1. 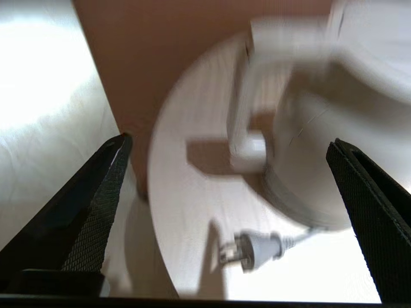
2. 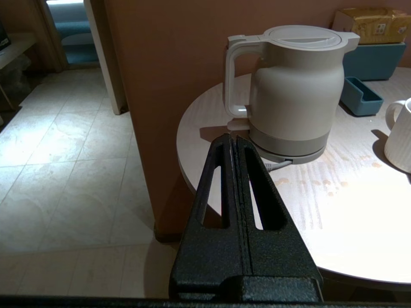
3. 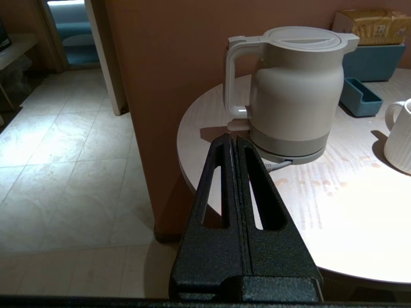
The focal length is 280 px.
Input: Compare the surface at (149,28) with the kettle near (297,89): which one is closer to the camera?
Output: the kettle near (297,89)
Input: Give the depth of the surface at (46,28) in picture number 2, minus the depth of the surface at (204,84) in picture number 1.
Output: 175.0 cm
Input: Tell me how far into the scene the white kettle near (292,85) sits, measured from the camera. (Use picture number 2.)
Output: 38.7 cm
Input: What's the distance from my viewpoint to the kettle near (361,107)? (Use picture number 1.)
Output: 17.8 cm
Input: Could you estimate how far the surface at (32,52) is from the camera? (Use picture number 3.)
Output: 222.7 cm
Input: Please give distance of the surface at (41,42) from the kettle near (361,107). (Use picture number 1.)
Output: 176.3 cm
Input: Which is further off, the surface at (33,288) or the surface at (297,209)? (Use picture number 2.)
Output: the surface at (33,288)
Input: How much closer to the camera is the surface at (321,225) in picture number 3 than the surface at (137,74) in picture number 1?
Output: 21.0 cm
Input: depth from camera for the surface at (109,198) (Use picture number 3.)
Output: 132.5 cm
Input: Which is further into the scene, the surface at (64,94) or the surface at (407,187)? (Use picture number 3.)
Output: the surface at (64,94)
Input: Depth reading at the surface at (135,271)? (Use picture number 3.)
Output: 105.9 cm
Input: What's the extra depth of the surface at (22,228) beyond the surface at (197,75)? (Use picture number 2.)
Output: 45.6 cm
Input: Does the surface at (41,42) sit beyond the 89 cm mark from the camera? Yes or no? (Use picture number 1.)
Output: yes
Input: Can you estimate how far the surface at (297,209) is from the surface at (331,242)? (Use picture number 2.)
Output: 6.2 cm
